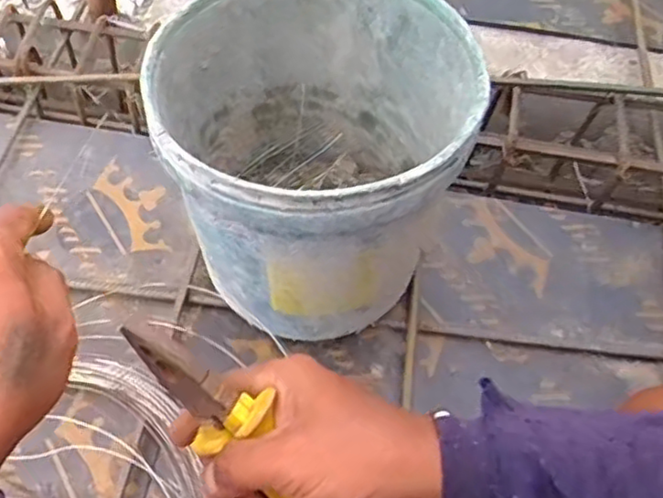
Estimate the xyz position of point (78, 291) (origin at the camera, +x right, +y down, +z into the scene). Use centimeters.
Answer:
(-32.1, 5.4, 83.0)

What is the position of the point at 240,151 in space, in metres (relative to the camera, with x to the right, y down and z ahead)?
(-0.119, -0.128, 0.858)

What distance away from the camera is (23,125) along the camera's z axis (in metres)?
0.955

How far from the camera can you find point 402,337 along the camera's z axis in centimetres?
84.4

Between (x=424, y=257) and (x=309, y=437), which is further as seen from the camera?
(x=424, y=257)

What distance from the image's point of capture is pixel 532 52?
1131 millimetres

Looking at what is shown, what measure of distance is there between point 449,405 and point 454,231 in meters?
0.231

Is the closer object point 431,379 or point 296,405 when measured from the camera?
point 296,405

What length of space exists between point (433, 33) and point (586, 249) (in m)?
0.403

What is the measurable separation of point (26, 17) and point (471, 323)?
82.5 centimetres

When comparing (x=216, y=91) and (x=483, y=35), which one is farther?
(x=483, y=35)

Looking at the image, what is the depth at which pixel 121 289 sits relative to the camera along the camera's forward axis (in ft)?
2.784

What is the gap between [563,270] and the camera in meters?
0.920

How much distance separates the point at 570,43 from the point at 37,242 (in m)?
0.907

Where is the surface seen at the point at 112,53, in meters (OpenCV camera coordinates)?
(-0.375, -0.334, 1.085)

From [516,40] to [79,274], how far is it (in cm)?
79.8

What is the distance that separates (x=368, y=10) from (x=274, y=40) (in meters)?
0.114

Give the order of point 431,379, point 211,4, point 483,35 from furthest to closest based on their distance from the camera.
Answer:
point 483,35
point 431,379
point 211,4

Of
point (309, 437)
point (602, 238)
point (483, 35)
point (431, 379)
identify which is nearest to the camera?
point (309, 437)

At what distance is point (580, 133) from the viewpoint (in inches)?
44.98

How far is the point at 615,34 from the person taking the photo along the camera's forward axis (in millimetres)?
1165

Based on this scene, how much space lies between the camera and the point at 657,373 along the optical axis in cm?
85.3

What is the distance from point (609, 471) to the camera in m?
0.332
